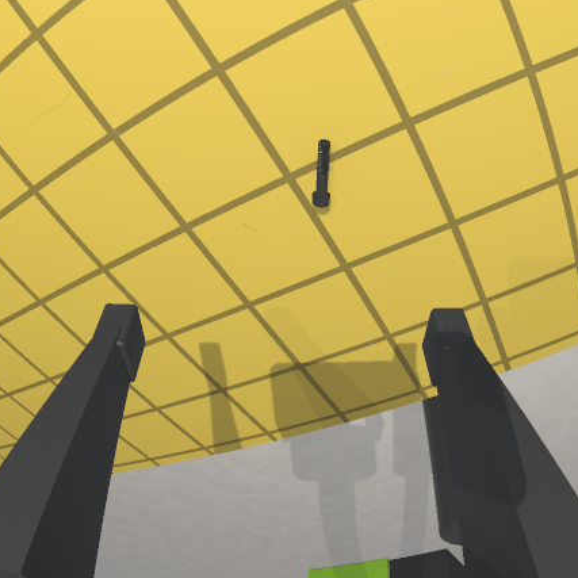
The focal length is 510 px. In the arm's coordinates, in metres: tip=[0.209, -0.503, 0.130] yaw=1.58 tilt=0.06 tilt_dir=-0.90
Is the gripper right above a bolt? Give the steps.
Bolt: pixel (322, 175)
Spot straight below the gripper: (294, 190)
Error right in the picture: about 0.011 m
Error up in the picture: about 0.012 m
Picture right, in the arm's axes = (cos(yaw), sin(yaw)) = (cos(1.58), sin(1.58)) = (-0.009, 1.000)
Picture up, in the arm's axes = (-sin(yaw), cos(yaw)) = (-1.000, -0.009)
Move = error right * picture right + error up * picture up = 0.011 * (-0.009, 1.000) + 0.012 * (-1.000, -0.009) = (-0.012, 0.011) m
Goal = tip + move = (0.209, -0.503) + (-0.012, 0.011) = (0.197, -0.492) m
Distance to move = sqrt((-0.012)^2 + 0.011^2) = 0.016 m
Lined up (within 0.02 m)? 0.016 < 0.02, so yes
